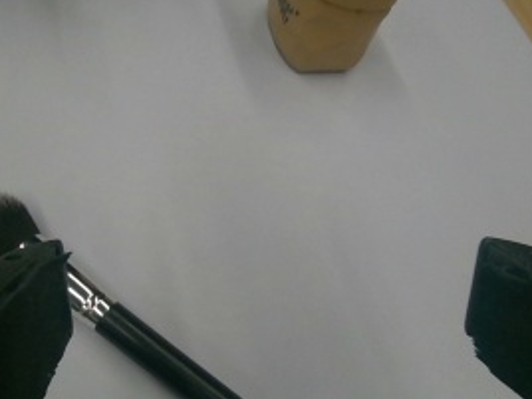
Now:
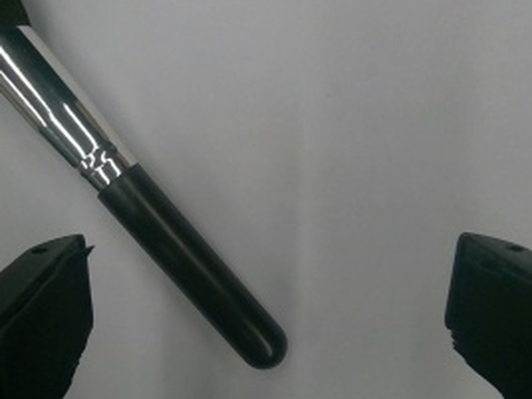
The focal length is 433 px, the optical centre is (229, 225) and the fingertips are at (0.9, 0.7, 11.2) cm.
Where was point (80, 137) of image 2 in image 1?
[80, 290]
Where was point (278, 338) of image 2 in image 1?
out of view
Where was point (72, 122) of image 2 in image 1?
[74, 282]
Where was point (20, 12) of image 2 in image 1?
[34, 228]
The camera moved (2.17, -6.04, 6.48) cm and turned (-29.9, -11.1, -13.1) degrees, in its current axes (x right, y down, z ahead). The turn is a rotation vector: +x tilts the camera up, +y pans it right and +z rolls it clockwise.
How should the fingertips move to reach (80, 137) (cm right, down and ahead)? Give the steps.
Same point in image 1: (80, 290)
Lens distortion: small
With the camera's turn undone = (80, 290) rotated by (29.9, 11.1, 13.1) degrees = (178, 31)
Parallax in y = 31 - 137 = -106 px
Pixels from centre = 31 - 225 = -194 px
Depth = (focal length * move down - pixels from centre * move ahead) / parallax = (433 * (-6.04) - (-194) * 6.48) / (-106) = (-2615.32 - (-1257.12)) / (-106) = -1358.2 / (-106) = 12.8 cm
Right of the camera = (x - centre x) * depth / focal length = (80 - 229) * 12.8 / 433 = -4.4 cm
Down from the camera = (y - centre y) * depth / focal length = (137 - 225) * 12.8 / 433 = -2.6 cm
From the fingertips = (right, down, depth) - fingertips = (-4.4, -2.6, 12.8) - (0.9, 0.7, 11.2) = (-5.3, -3.3, 1.6) cm
Between the fingers? no
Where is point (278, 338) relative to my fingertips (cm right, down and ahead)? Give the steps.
Same point in image 1: out of view, so can't triangulate
Depth ~ 14.3 cm
Right of the camera = (x - centre x) * depth / focal length = (278 - 229) * 14.3 / 433 = 1.6 cm
Down from the camera = (y - centre y) * depth / focal length = (338 - 225) * 14.3 / 433 = 3.7 cm
From the fingertips = (right, down, depth) - fingertips = (1.6, 3.7, 14.3) - (0.9, 0.7, 11.2) = (0.7, 3.0, 3.1) cm
Between the fingers? no
